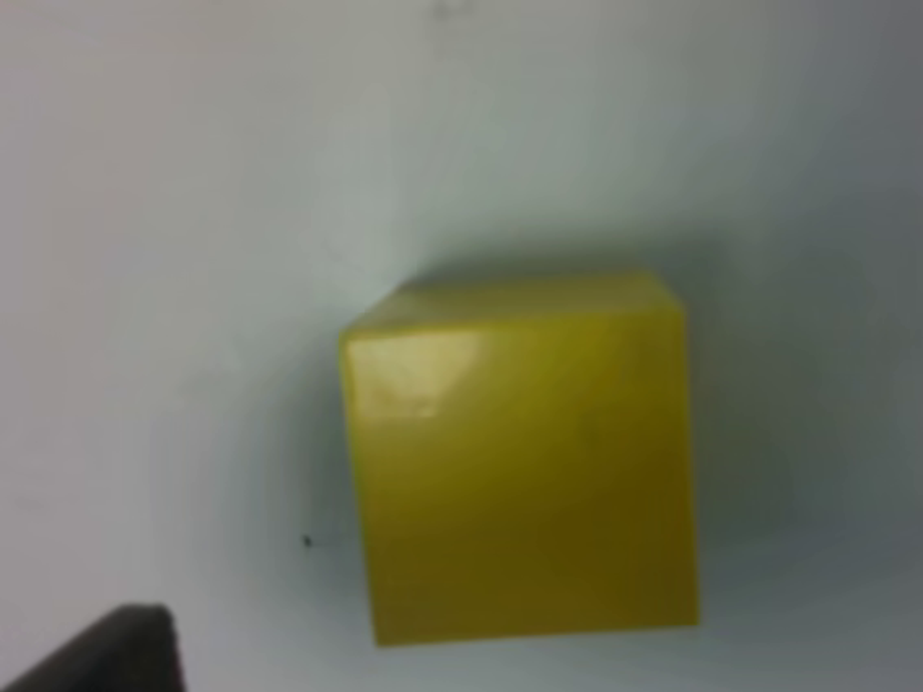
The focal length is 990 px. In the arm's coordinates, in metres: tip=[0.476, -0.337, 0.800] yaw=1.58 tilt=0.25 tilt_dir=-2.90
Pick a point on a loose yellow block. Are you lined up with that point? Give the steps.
Loose yellow block: at (521, 461)
Going straight down, the gripper lands at: (545, 636)
Error right in the picture ~ -0.003 m
Error up in the picture ~ 0.022 m
Picture right, in the arm's axes = (cos(yaw), sin(yaw)) = (cos(1.58), sin(1.58)) = (-0.009, 1.000)
Picture up, in the arm's axes = (-sin(yaw), cos(yaw)) = (-1.000, -0.009)
Move = error right * picture right + error up * picture up = -0.003 * (-0.009, 1.000) + 0.022 * (-1.000, -0.009) = (-0.022, -0.003) m
Goal = tip + move = (0.476, -0.337) + (-0.022, -0.003) = (0.454, -0.340) m
Length of the move = sqrt((-0.022)**2 + (-0.003)**2) = 0.022 m
Lined up (within 0.02 m)? 0.022 >= 0.02, so no
